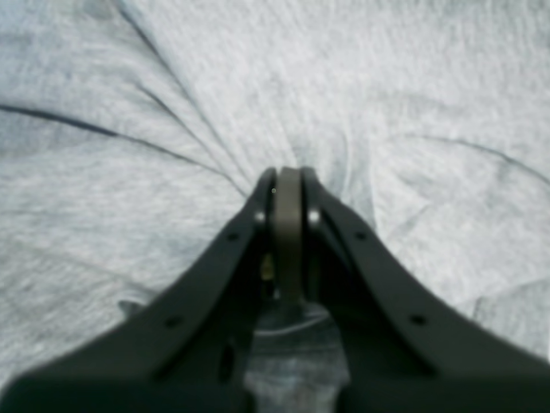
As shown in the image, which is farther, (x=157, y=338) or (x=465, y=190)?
(x=465, y=190)

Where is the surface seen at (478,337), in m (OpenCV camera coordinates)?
(0.035, 0.023, 0.052)

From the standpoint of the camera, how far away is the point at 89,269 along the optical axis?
0.148 metres

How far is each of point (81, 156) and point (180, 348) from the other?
133 millimetres

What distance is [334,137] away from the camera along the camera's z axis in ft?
0.481

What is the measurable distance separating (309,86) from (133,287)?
4.81 inches

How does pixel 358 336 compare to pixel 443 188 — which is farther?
pixel 443 188

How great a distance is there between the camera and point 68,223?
0.153 m

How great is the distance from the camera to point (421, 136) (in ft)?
0.480

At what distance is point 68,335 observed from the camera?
5.88 inches

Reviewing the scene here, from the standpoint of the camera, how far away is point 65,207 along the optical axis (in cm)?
15.3

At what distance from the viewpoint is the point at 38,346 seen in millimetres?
150

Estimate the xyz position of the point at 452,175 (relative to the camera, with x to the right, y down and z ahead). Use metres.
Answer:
(0.086, -0.015, 0.145)

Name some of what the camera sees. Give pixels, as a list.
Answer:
- T-shirt (389, 86)

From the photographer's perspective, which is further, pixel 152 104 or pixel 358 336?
pixel 152 104

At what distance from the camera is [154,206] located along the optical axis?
0.151 meters
